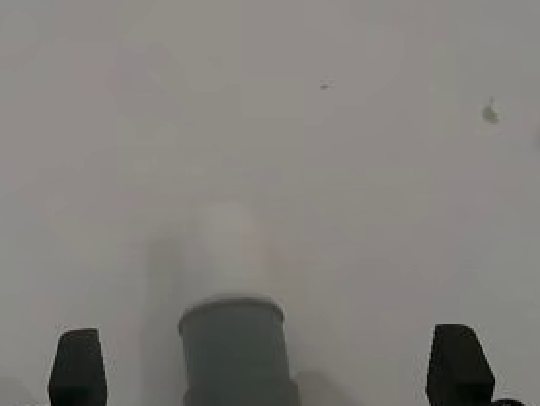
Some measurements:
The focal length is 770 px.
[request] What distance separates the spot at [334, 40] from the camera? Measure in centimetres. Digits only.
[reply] 25.6
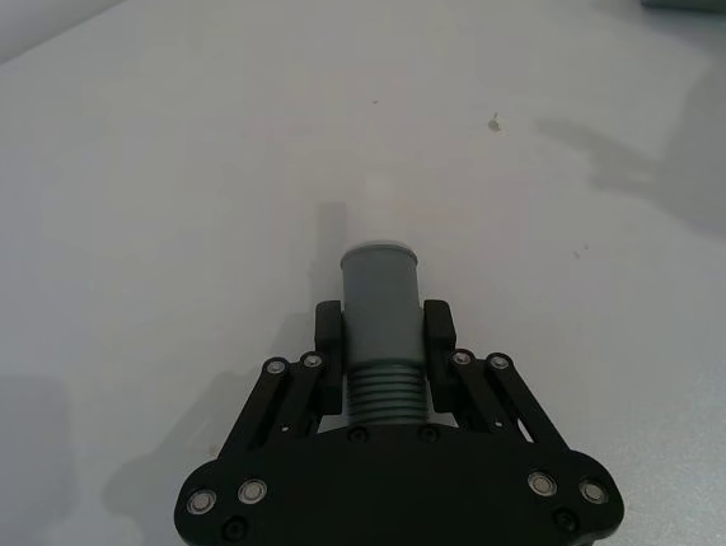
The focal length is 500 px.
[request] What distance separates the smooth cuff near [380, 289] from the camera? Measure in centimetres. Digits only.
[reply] 15.8
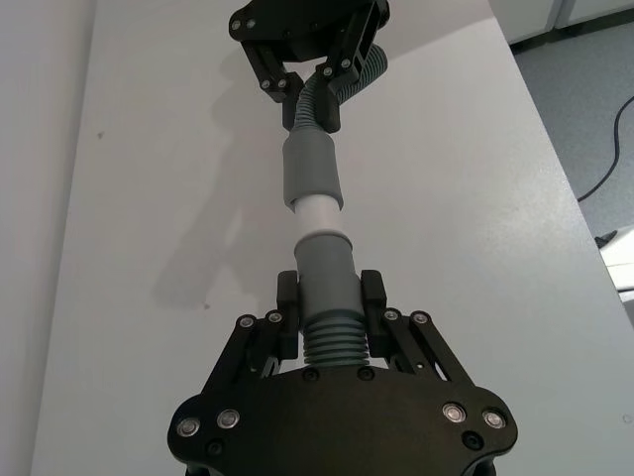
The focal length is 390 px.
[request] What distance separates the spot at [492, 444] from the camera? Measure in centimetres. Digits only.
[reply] 9.9
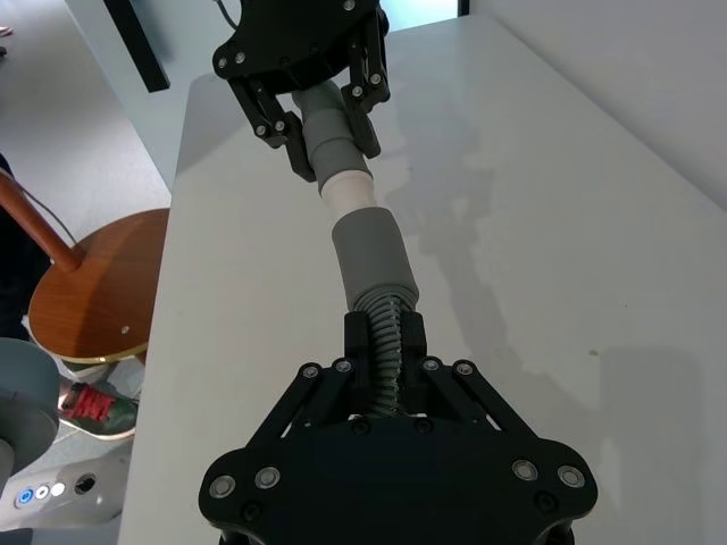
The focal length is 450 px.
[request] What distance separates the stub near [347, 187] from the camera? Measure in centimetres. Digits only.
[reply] 20.7
